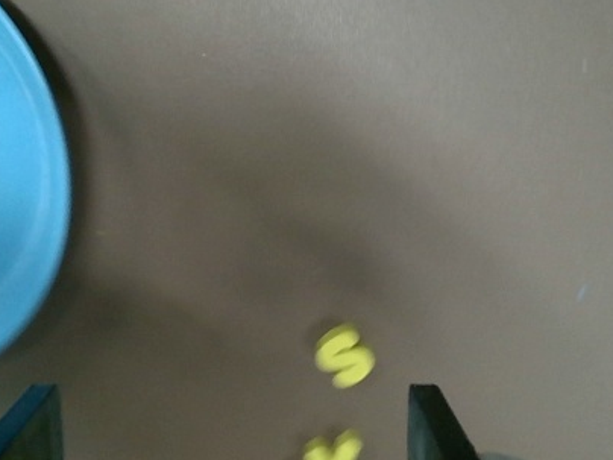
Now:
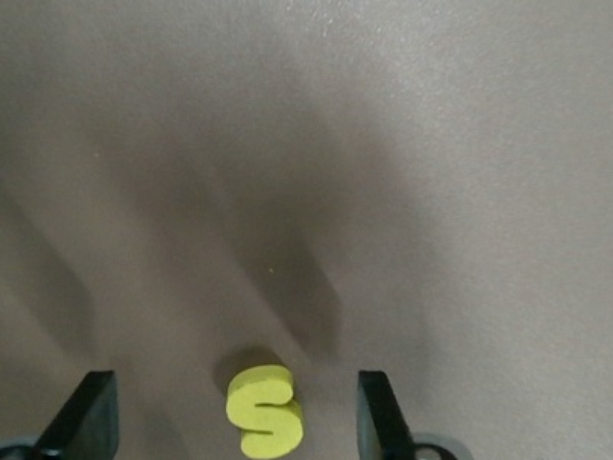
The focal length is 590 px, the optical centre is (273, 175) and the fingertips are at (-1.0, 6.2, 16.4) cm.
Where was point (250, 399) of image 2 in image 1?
[330, 352]
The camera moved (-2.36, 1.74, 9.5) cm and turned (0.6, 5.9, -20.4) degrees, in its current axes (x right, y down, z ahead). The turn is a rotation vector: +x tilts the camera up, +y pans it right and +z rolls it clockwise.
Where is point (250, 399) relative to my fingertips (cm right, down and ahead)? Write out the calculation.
Same point in image 1: (330, 352)
Lens distortion: small
With the camera's turn undone = (330, 352) rotated by (-0.6, -5.9, 20.4) degrees = (204, 357)
Parallax in x = 204 - 250 = -46 px
Pixels from centre = 204 - 273 = -69 px
Depth = (focal length × move right - pixels from centre × move ahead) / parallax = (590 × (-2.36) - (-69) × 9.5) / (-46) = (-1392.4 - (-655.5)) / (-46) = -736.9 / (-46) = 16.0 cm
Right of the camera = (x - centre x) × depth / focal length = (250 - 273) × 16.0 / 590 = -0.6 cm
Down from the camera = (y - centre y) × depth / focal length = (399 - 175) × 16.0 / 590 = 6.1 cm
Offset = (right, down, depth) - fingertips = (-0.6, 6.1, 16.0) - (-1.0, 6.2, 16.4) = (0.4, -0.1, -0.4) cm
Is that point where the fingertips would close? yes
